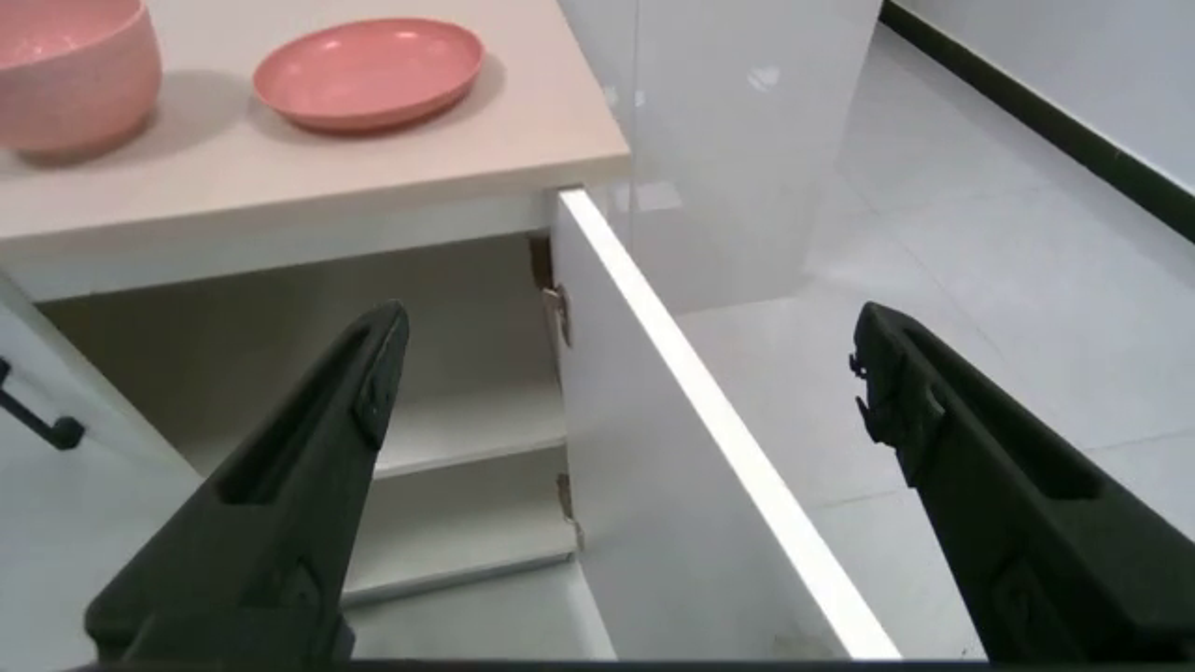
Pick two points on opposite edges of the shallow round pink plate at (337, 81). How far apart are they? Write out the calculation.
Real size: about 16.0 cm
Edges: (260, 97), (482, 53)
Size in the image = sqrt((482 - 260)^2 + (97 - 53)^2) = 226 px
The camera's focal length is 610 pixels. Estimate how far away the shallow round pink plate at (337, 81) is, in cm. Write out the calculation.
Distance = focal length * real size / size in the image = 610 * 16.0 / 226 = 43.2 cm
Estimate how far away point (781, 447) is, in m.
1.108
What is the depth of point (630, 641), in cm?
68.1
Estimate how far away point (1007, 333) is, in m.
1.256
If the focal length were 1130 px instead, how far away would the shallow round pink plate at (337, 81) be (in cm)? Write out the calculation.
Distance = focal length * real size / size in the image = 1130 * 16.0 / 226 = 80.0 cm
